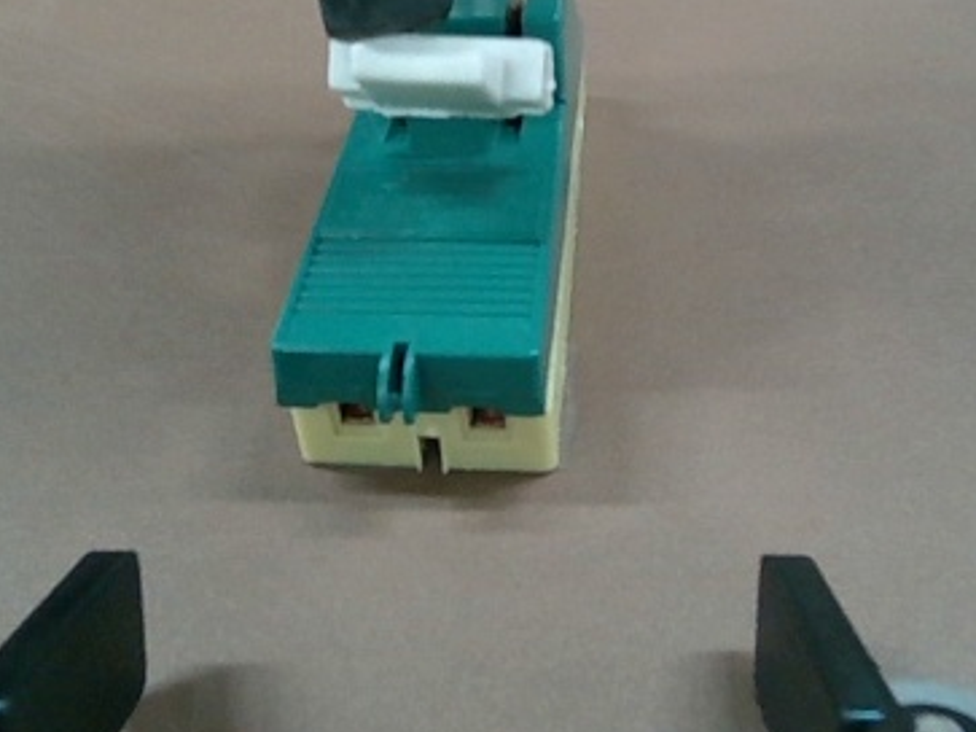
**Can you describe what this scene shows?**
A green electrical switch with a cream base and a white handle sits on a plain brownish surface. Black gripper fingers reach in from the lower left and lower right corners, and part of something dark shows at the top edge.

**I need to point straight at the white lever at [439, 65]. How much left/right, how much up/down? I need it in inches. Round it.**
left 0, then up 3

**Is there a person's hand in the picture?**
No, there is no hand in view.

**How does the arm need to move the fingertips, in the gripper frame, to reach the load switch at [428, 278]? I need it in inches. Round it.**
left 0, then up 2, then forward 1

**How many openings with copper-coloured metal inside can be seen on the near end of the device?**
There are two such openings.

